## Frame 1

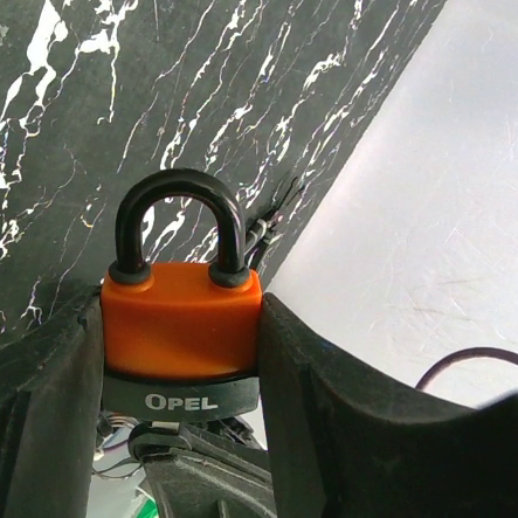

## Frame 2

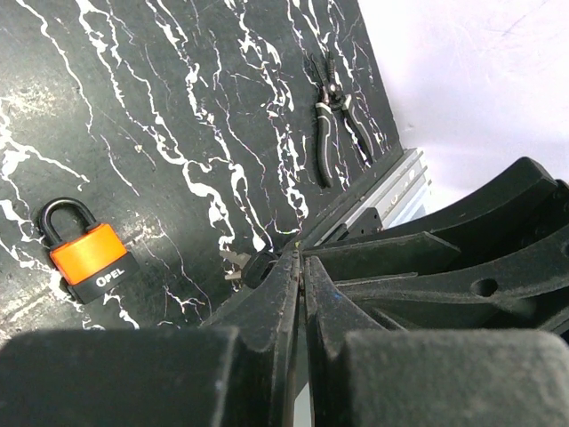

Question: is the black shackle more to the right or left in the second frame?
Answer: left

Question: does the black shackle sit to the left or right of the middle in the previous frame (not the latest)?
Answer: left

